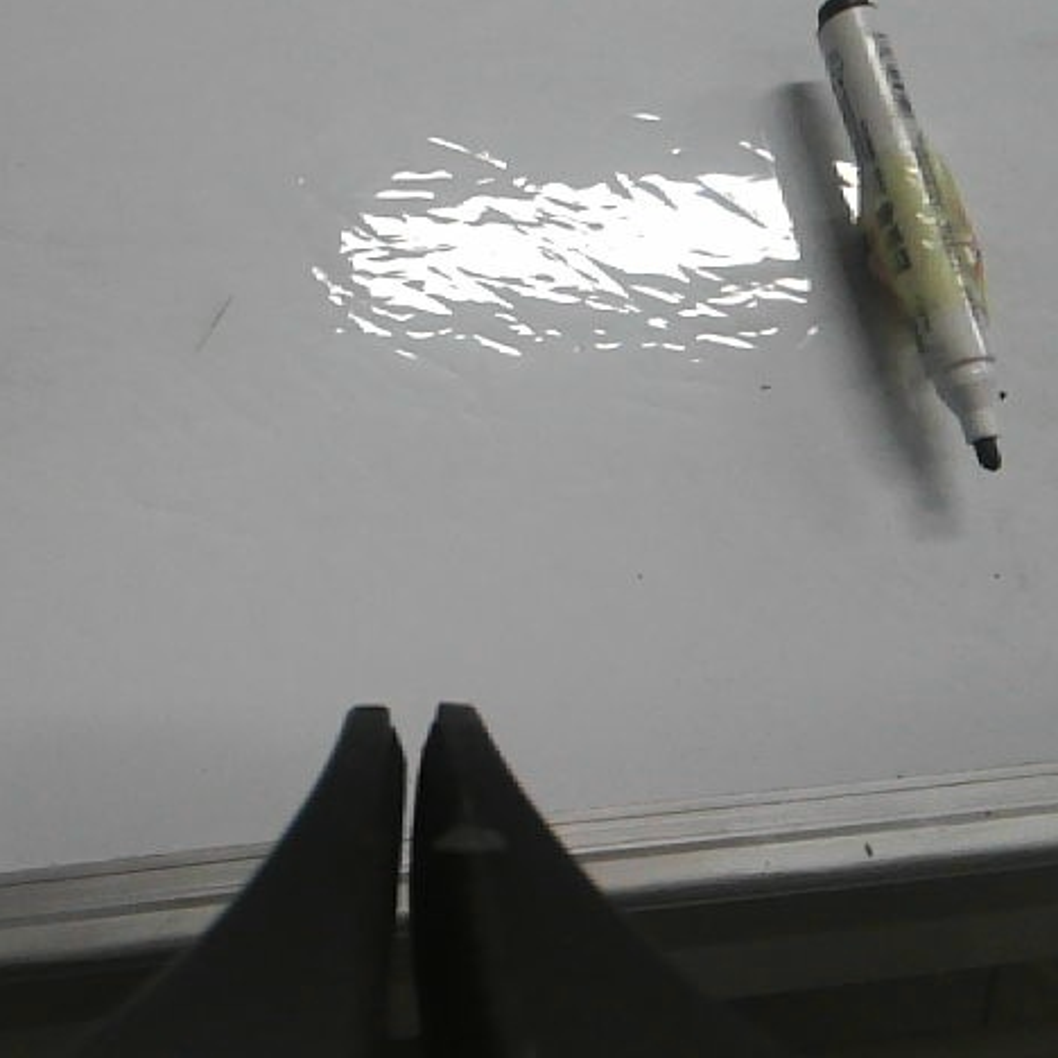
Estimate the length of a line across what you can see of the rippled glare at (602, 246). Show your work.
Real size ≈ 12.6 cm
Edges: (340, 246), (796, 246)
Size in the image = 796 - 340 = 456 px
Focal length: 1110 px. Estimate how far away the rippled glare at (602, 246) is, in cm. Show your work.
Distance from the camera = focal length × real size / size in the image = 1110 × 12.6 / 456 = 30.7 cm
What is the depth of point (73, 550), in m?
0.266
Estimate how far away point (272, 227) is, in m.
0.300
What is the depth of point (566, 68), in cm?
32.4
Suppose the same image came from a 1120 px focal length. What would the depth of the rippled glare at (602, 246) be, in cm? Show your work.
Distance from the camera = focal length × real size / size in the image = 1120 × 12.6 / 456 = 30.9 cm
